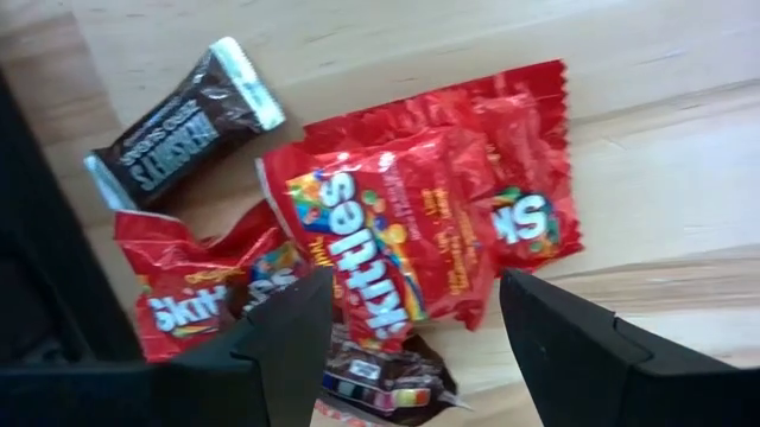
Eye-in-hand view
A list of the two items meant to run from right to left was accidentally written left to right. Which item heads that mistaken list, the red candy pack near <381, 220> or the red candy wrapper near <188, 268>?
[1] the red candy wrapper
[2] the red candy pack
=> 1
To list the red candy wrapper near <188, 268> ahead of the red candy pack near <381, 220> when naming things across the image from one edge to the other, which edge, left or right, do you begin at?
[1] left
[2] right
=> 1
